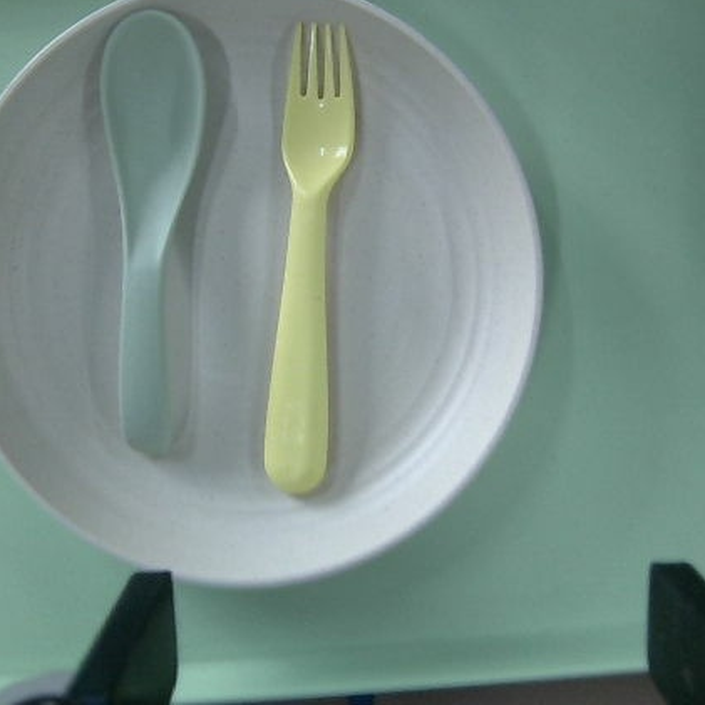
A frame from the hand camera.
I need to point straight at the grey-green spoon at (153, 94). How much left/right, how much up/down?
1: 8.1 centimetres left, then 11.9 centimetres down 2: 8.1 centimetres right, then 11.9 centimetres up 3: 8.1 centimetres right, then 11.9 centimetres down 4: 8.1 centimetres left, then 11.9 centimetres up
4: 8.1 centimetres left, then 11.9 centimetres up

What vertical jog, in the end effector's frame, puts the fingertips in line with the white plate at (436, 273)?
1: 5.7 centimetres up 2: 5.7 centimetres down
1: 5.7 centimetres up

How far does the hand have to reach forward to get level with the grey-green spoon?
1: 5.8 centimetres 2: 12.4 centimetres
2: 12.4 centimetres

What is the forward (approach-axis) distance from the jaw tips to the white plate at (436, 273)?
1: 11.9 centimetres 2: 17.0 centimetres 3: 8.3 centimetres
1: 11.9 centimetres

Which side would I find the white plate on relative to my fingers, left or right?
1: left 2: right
2: right

